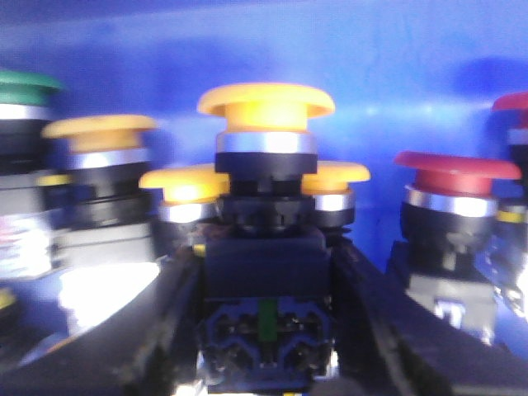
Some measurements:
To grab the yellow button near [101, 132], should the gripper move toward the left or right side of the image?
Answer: left
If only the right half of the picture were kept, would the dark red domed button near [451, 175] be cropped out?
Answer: no
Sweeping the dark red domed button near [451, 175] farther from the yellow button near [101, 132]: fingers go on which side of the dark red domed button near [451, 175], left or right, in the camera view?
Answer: left
